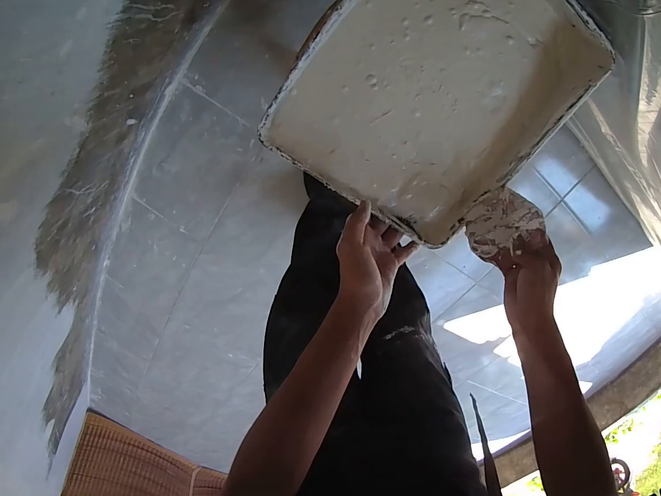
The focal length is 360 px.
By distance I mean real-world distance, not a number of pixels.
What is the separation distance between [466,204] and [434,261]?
698mm

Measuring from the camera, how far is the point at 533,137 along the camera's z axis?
38.0 centimetres

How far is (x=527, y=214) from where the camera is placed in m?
0.38

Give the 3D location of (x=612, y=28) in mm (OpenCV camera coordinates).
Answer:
(292, -240, 234)

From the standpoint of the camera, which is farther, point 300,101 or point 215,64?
point 215,64

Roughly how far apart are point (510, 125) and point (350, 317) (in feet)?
0.97

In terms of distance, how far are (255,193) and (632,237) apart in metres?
1.34

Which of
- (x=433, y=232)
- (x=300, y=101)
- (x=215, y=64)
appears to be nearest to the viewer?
(x=300, y=101)

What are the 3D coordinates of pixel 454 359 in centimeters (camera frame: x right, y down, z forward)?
(50.4, 46.8, 135.7)

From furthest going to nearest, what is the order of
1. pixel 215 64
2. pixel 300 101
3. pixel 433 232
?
pixel 215 64, pixel 433 232, pixel 300 101

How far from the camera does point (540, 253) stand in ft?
1.27

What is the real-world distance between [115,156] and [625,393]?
2.47 meters

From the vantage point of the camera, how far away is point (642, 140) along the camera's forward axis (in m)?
0.40

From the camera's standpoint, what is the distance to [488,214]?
1.336ft

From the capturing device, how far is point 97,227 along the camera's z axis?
0.89 metres

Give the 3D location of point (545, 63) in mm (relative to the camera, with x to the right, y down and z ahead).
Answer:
(256, -230, 334)

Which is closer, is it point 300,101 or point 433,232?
point 300,101

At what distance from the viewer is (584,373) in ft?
4.67

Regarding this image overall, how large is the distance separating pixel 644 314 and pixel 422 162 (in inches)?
69.14

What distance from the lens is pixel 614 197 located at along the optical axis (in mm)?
906

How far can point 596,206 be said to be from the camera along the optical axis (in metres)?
0.94

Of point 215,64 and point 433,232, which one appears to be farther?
point 215,64

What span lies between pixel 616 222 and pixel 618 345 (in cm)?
83.3
